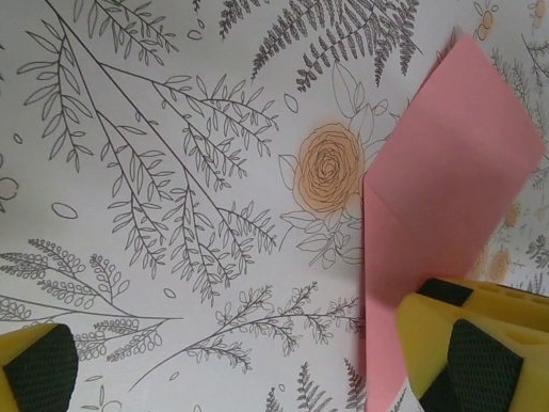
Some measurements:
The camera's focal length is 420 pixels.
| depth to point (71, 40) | 111 mm |
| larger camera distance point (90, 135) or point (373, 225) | point (373, 225) |
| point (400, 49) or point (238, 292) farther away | point (400, 49) |
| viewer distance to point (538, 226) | 329 mm |
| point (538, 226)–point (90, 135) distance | 335 mm |
